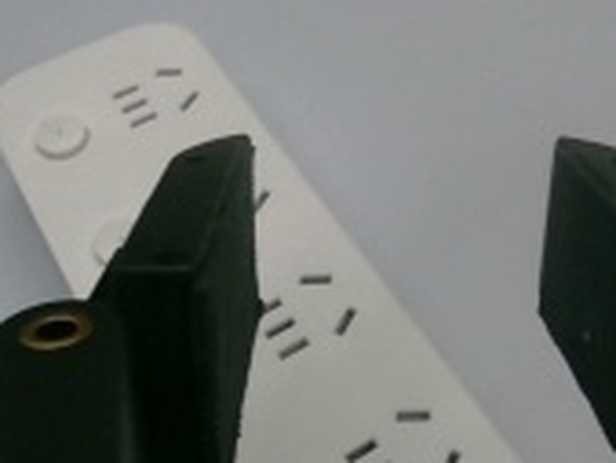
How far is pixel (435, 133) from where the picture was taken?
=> Pixel (435, 133) lies at roughly 0.266 metres from the camera.
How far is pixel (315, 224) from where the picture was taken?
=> Pixel (315, 224) lies at roughly 0.209 metres from the camera.
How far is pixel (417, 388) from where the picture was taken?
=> Pixel (417, 388) lies at roughly 0.182 metres from the camera.
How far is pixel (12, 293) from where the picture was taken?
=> Pixel (12, 293) lies at roughly 0.236 metres from the camera.
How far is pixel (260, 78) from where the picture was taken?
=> Pixel (260, 78) lies at roughly 0.283 metres from the camera.
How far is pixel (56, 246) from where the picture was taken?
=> Pixel (56, 246) lies at roughly 0.208 metres from the camera.
